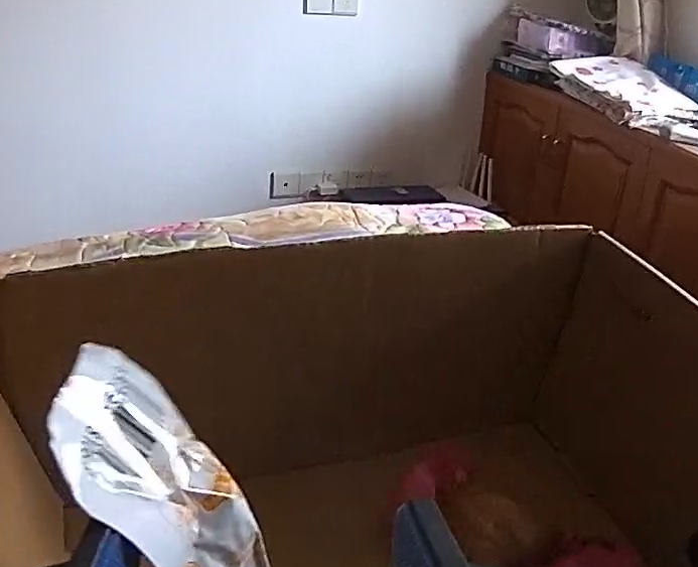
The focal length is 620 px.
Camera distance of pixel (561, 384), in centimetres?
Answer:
~32.9 cm
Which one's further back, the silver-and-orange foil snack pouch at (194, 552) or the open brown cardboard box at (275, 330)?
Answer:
the open brown cardboard box
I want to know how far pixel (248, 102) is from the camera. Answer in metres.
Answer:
~1.811 m
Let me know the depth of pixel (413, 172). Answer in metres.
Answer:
~2.146 m
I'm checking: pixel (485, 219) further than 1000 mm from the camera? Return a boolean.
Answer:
true
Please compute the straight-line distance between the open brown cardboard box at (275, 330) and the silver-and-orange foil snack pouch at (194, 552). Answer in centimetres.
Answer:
~13.7 cm
